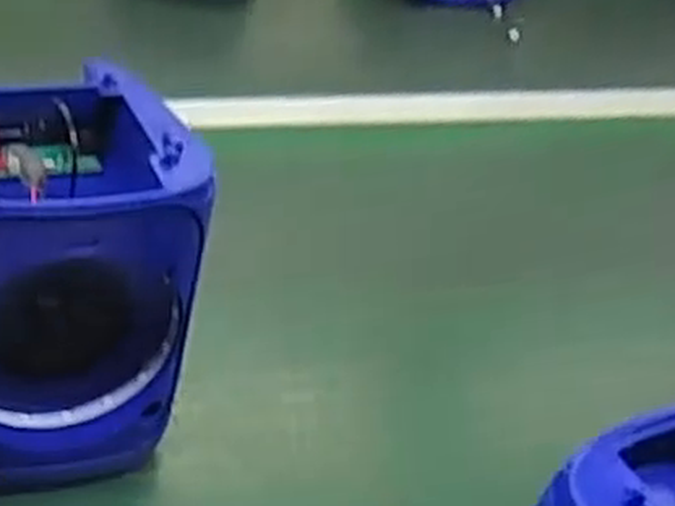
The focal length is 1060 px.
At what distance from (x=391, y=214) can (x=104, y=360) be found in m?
1.193

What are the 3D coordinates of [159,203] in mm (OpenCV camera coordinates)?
(-96, -27, 567)

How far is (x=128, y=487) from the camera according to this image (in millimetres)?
700

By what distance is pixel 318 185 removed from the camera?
6.193 feet

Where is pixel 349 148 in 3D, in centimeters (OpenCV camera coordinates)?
(0.9, -17.3, 185.1)

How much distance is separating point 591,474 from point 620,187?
1128 millimetres

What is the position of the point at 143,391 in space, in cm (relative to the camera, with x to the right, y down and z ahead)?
(-12.1, 8.7, 65.5)

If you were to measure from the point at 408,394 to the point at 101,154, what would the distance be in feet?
3.972

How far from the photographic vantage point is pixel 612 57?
1.807 meters

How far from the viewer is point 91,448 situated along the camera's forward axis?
2.130 ft

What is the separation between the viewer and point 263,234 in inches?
76.40

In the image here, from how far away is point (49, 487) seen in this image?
2.218 ft

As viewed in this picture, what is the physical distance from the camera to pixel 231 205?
1.956 metres

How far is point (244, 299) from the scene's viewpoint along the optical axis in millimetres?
1966

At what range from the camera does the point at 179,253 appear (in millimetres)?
605
